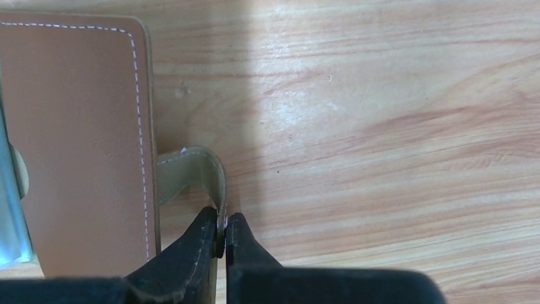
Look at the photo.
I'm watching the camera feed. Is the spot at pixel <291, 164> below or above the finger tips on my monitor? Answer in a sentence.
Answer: In the photo, the spot at pixel <291, 164> is above the finger tips.
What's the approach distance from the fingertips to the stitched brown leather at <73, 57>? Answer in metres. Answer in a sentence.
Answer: The along-axis distance from the fingertips to the stitched brown leather at <73, 57> works out to 0.018 metres.
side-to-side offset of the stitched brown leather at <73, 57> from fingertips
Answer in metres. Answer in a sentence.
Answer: Measured sideways from the fingers, the position of the stitched brown leather at <73, 57> is 0.047 metres to the left.
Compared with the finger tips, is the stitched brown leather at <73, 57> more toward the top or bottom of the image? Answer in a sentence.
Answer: The stitched brown leather at <73, 57> is closer to the top edge than the finger tips.
